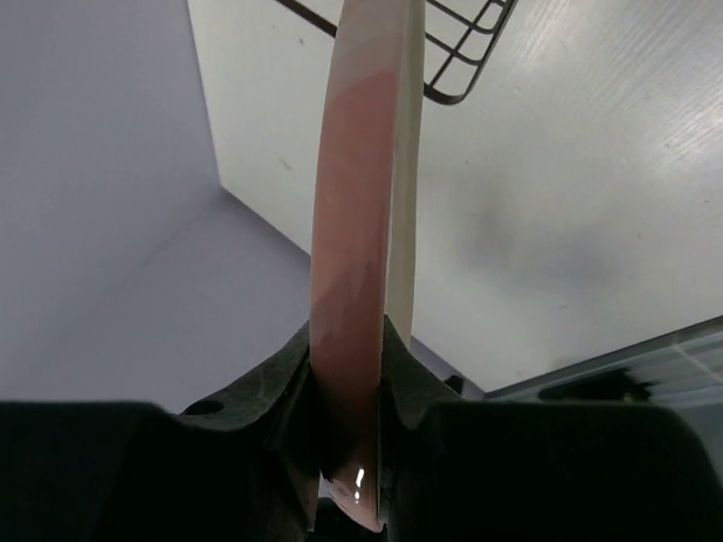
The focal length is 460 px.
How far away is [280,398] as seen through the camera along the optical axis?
7.9 centimetres

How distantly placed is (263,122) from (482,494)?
72.4cm

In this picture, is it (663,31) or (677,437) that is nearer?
(677,437)

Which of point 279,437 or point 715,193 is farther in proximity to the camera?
point 715,193

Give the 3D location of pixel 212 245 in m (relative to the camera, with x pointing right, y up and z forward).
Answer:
(-0.316, 0.055, 0.978)

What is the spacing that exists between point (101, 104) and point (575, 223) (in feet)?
1.907

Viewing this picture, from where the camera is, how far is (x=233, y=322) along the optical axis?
927mm

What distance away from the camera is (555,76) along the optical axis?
1.183 ft

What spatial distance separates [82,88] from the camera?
21.35 inches

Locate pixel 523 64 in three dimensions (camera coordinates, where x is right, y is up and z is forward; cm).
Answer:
(13.3, 16.9, 37.0)

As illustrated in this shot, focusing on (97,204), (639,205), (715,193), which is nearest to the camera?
(715,193)

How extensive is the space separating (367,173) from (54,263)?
781 mm

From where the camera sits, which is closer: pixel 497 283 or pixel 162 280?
pixel 497 283

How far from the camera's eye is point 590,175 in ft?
1.332

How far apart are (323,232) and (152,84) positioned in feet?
2.159

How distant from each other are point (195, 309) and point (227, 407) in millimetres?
906

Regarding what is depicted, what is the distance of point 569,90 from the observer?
1.186ft

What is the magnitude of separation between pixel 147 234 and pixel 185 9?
0.425 meters

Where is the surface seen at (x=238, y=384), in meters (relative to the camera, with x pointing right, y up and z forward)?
(-0.024, -0.022, 0.088)

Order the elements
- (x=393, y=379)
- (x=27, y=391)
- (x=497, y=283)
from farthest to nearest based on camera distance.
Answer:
1. (x=27, y=391)
2. (x=497, y=283)
3. (x=393, y=379)

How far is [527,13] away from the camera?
0.339 m

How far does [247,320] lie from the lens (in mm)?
933

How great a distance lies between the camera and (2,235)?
589mm
